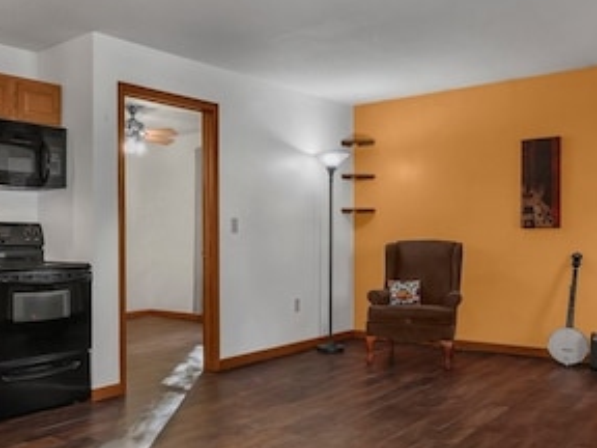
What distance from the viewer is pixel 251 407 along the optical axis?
4133mm

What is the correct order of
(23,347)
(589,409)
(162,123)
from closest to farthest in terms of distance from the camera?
1. (23,347)
2. (589,409)
3. (162,123)

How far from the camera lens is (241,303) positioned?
18.2 feet

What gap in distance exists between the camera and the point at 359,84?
612cm

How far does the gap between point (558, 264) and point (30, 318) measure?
4.47 meters

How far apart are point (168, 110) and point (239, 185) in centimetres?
185

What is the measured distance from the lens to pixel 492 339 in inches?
249

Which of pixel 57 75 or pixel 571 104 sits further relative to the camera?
pixel 571 104

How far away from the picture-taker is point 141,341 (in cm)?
648

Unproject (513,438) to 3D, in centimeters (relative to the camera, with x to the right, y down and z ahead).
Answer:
(112, 116, 371)

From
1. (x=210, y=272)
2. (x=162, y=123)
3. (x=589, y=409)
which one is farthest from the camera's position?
(x=162, y=123)

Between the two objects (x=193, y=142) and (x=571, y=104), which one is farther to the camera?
(x=193, y=142)

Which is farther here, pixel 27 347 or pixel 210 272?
pixel 210 272

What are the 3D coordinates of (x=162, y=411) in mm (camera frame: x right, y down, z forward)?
(-864, 1184, 3941)

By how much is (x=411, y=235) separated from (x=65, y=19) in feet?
13.2

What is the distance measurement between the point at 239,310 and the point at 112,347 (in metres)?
1.44

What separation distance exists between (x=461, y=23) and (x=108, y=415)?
11.2ft

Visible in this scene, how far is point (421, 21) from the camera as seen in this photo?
4445 millimetres

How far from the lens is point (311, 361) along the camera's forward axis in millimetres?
5696

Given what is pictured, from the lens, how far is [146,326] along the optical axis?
745 centimetres

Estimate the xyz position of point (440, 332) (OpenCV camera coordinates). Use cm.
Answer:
(112, 89, 553)

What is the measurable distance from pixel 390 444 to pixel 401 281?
2703 mm

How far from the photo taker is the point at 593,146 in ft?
19.3
